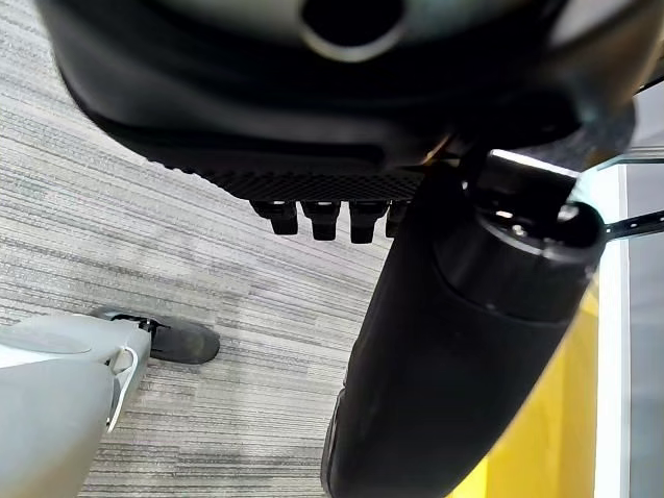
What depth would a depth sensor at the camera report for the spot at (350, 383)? 4.0 in
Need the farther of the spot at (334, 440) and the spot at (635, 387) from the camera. The spot at (635, 387)
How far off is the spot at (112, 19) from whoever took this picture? 1.8 in
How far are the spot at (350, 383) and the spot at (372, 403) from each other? 0.4 in
